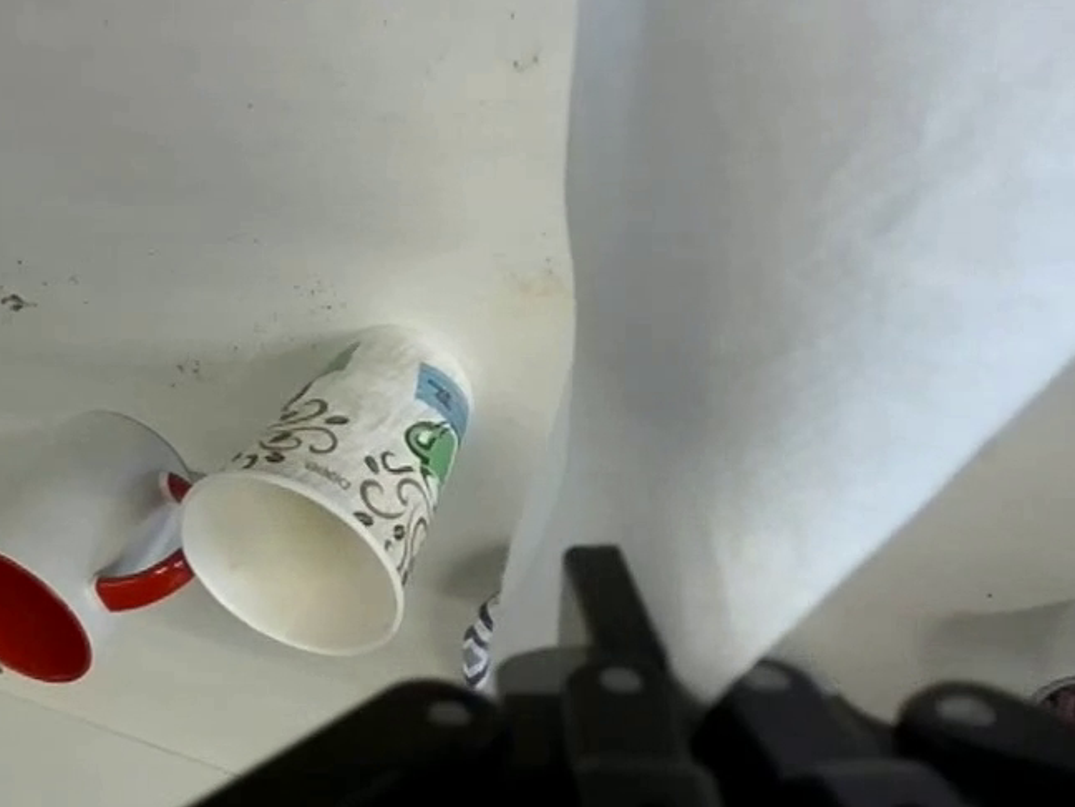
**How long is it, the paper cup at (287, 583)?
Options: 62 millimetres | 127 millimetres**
127 millimetres

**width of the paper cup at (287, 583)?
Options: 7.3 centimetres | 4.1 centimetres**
7.3 centimetres

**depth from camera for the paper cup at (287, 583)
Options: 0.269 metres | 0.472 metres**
0.472 metres

